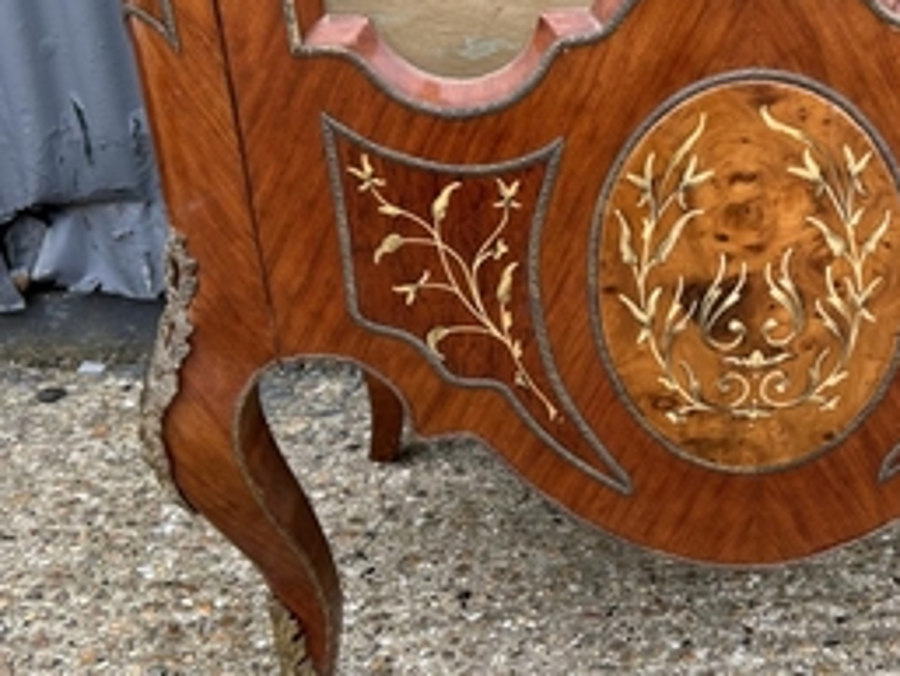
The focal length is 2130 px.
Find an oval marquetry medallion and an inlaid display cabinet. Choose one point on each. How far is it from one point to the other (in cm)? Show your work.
Oval marquetry medallion: at (754, 274), depth ≈ 136.2 cm
Inlaid display cabinet: at (726, 36), depth ≈ 130.4 cm
Gap in the image plane ≈ 14.7 cm
Depth gap = 136.2 - 130.4 = 5.8 cm
Straight-line distance = √(gap in the image plane² + depth gap²) = √(14.7² + 5.8²) = 15.8 cm
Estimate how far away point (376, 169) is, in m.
1.337
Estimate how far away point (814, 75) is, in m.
1.316
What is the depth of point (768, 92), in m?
1.317
